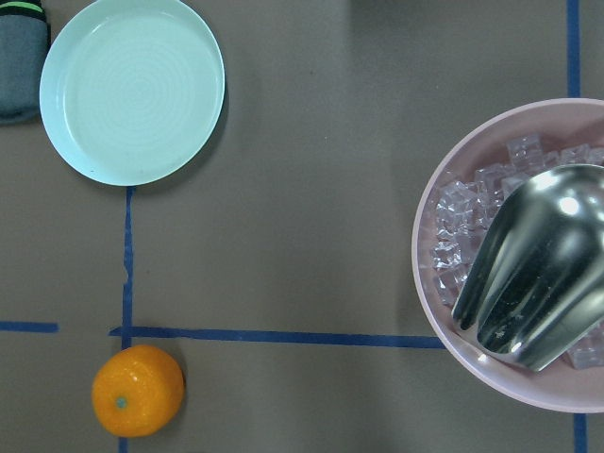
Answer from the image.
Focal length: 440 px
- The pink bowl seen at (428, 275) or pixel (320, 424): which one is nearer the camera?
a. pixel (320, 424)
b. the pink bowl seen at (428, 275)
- b. the pink bowl seen at (428, 275)
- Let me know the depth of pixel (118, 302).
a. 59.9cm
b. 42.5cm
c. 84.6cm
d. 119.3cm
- b. 42.5cm
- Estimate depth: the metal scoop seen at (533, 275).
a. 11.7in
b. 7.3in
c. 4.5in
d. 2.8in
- a. 11.7in
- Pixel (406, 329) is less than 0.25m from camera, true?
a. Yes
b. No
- b. No
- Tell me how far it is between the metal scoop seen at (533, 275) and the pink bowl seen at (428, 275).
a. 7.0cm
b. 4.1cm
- a. 7.0cm
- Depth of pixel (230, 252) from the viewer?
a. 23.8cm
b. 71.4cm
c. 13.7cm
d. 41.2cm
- d. 41.2cm
